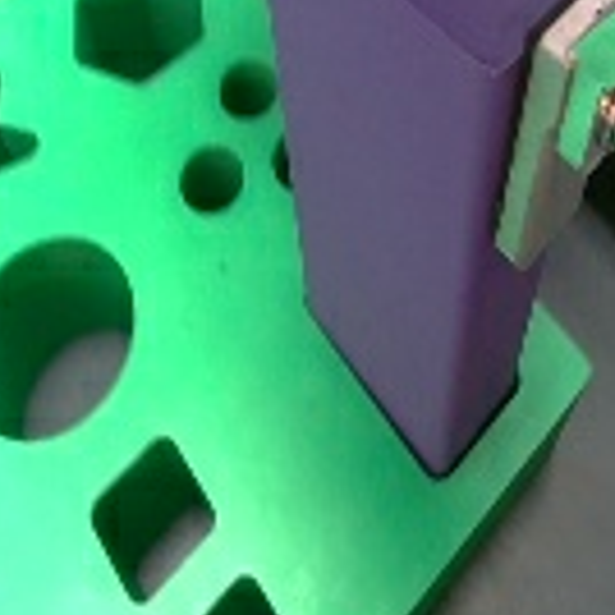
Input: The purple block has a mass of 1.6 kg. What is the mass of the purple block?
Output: 1.6 kg
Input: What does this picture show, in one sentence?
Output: A close-up of a purple block at a green board full of shaped holes, with a gripper finger beside the block.
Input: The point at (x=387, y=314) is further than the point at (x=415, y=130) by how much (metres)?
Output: 0.050m behind.
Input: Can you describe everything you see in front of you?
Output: A green board with holes of several shapes, including round, hexagonal and diamond-like ones, lies on a grey surface. A tall purple block stands in or over the board near its corner. Part of a gripper finger touches or sits beside the block at the upper right.
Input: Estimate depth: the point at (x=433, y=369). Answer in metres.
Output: Looks like 0.170m.
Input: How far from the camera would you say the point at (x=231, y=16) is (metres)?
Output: Estimated at 0.270m.
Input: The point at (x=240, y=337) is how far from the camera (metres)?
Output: Somewhere near 0.221m.
